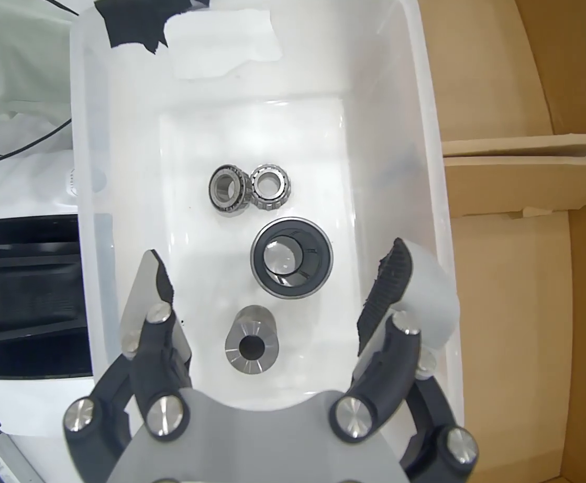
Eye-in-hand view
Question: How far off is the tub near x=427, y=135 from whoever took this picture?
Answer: 0.135 m

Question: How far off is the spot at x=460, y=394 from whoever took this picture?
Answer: 0.133 m

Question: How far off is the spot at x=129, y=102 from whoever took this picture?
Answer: 0.199 m

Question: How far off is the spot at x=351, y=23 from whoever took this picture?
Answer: 0.156 m

